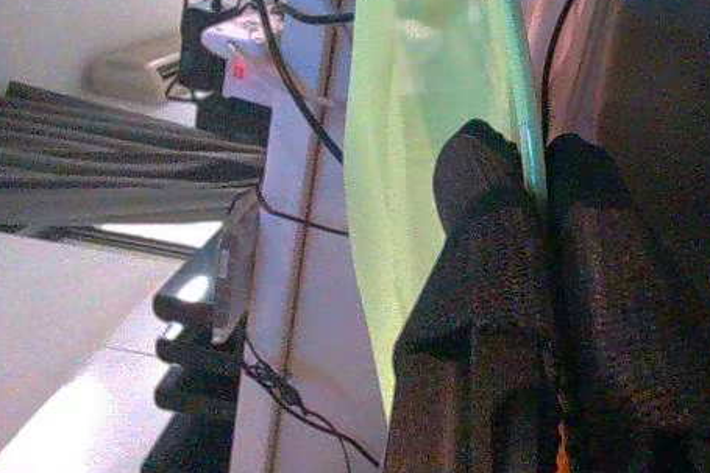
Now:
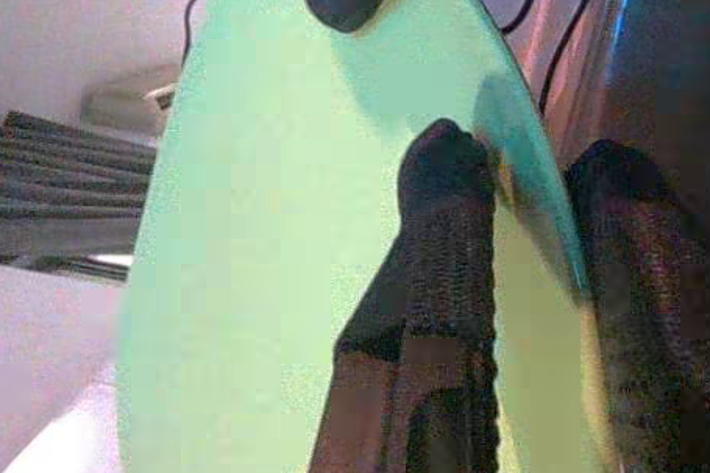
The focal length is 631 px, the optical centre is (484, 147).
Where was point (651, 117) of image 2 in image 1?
[660, 78]
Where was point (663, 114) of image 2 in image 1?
[673, 75]
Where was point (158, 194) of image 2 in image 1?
moved
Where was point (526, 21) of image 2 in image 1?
out of view
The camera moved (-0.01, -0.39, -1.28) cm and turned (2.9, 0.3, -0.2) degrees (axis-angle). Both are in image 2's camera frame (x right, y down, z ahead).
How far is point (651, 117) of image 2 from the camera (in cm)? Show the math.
Match in image 1: (660, 78)
Lens distortion: small
With the camera's turn undone = (660, 78) rotated by (-2.9, -0.3, 0.2) degrees = (656, 111)
Disparity in y = 111 − 117 = -6 px, too small to triangulate
Depth by eye ≈ 41.7 cm
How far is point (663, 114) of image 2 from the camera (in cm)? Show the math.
Match in image 1: (673, 75)
Lens distortion: small
With the camera's turn undone = (673, 75) rotated by (-2.9, -0.3, 0.2) degrees = (669, 108)
Disparity in x = 669 − 663 = 6 px, too small to triangulate
Depth by eye ≈ 41.6 cm
